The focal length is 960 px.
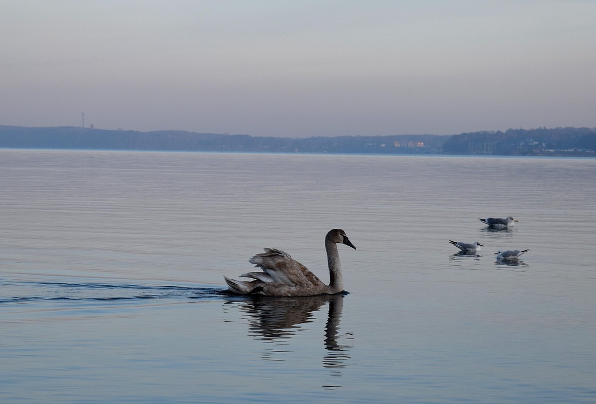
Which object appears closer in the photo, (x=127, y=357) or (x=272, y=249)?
(x=127, y=357)

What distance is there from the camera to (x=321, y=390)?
1279cm

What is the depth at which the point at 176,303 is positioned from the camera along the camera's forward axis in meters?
19.8

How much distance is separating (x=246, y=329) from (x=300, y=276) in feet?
14.3

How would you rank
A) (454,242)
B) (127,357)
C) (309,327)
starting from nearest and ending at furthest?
(127,357) < (309,327) < (454,242)

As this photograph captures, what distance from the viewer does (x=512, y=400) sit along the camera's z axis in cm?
1267

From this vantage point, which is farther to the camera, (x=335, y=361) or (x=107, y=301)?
(x=107, y=301)

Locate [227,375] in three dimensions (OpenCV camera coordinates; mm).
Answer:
(-990, 2441, 13519)

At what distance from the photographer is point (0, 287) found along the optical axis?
2100cm

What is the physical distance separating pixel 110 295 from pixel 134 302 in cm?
94

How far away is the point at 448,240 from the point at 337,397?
2178 cm

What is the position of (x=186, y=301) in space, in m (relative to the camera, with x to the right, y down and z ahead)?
(-2.32, 2.08, 20.03)

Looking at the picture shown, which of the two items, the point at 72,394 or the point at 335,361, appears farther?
the point at 335,361

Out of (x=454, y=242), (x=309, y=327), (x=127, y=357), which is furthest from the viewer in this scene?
(x=454, y=242)

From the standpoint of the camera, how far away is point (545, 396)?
1289cm

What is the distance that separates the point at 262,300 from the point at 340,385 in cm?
805

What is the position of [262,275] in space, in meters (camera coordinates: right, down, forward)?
(-0.78, 1.62, 21.35)

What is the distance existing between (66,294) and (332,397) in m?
9.46

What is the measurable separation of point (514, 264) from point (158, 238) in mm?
11869

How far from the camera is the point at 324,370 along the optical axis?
1400 centimetres

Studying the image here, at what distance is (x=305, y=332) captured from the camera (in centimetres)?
1720

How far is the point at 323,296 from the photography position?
2175cm

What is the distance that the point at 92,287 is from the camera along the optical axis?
21.2 m
